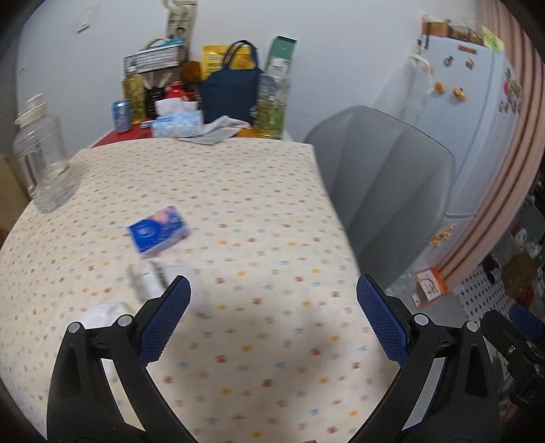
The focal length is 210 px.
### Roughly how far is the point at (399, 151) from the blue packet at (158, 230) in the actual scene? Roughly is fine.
approximately 60 centimetres

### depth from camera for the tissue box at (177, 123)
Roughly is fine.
approximately 47 centimetres

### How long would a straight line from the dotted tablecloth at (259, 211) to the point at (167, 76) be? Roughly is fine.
approximately 73 centimetres

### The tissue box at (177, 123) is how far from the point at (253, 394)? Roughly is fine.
approximately 57 centimetres

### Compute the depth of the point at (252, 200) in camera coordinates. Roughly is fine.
approximately 34 centimetres

